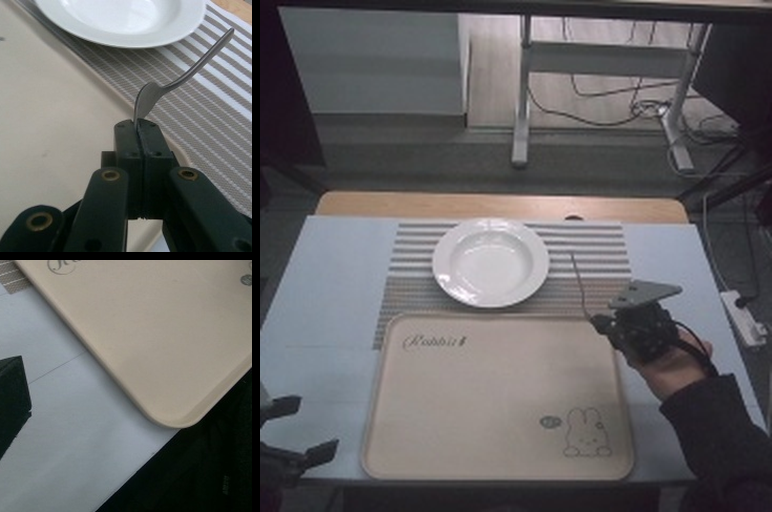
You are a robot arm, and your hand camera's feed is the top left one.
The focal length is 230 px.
(1) Estimate the camera's range to the striped placemat at pixel (x=248, y=99).
A: 549 millimeters B: 264 millimeters
Solution: B
(2) From the camera's point of view, which is nearer: point (x=12, y=16) or point (x=208, y=226)?
A: point (x=208, y=226) B: point (x=12, y=16)
Solution: A
(3) Between point (x=190, y=24) and point (x=190, y=136), which is at greater depth?
A: point (x=190, y=24) B: point (x=190, y=136)
Solution: A
(4) Which has the larger depth value, point (x=240, y=49) or point (x=28, y=87)?
A: point (x=28, y=87) B: point (x=240, y=49)
Solution: B
